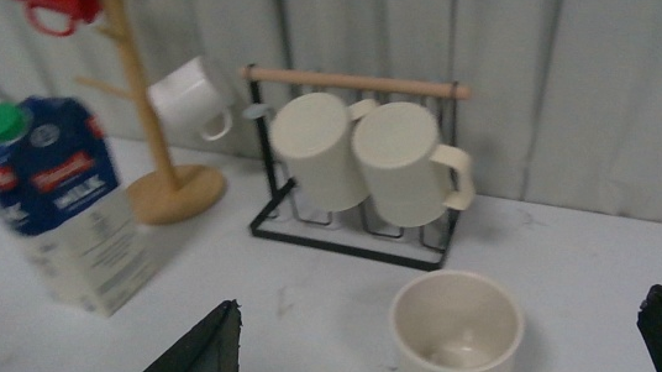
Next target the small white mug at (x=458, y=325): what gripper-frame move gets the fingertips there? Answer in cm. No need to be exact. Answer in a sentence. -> Your fingertips get to the small white mug at (x=458, y=325) if you move the hand 6cm to the right, 24cm down and 23cm forward.
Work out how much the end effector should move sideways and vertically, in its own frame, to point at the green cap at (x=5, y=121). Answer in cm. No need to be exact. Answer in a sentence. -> The sideways and vertical offset from the gripper's axis to the green cap at (x=5, y=121) is 29cm to the left and 7cm down.
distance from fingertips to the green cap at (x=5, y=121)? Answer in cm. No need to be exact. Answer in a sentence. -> The separation between the fingertips and the green cap at (x=5, y=121) measures 40cm.
